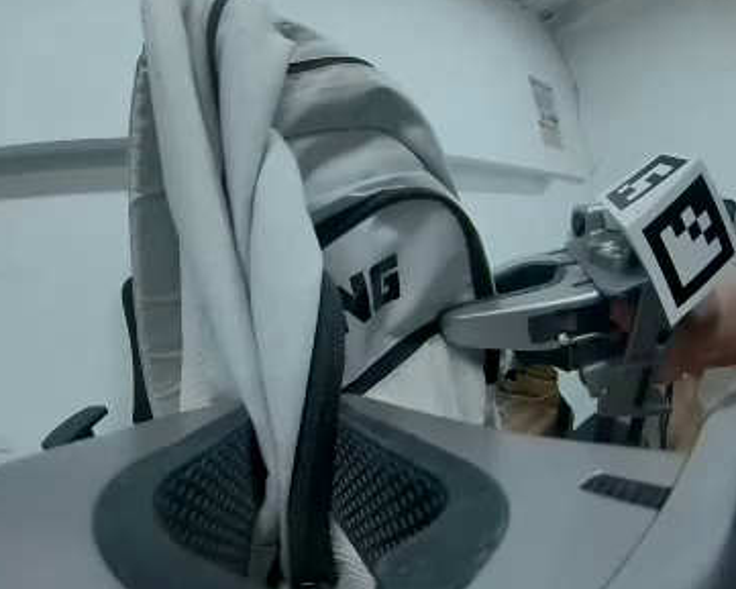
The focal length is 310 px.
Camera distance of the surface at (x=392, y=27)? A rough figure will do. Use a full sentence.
The estimated depth of the surface at (x=392, y=27) from the camera is 124 cm.

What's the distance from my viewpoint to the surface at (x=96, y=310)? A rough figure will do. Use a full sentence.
The z-distance from the camera to the surface at (x=96, y=310) is 81 cm.

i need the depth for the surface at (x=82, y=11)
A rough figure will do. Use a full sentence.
The estimated depth of the surface at (x=82, y=11) from the camera is 49 cm.

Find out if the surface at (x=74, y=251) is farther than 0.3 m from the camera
Yes

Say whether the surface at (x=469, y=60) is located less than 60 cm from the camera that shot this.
No

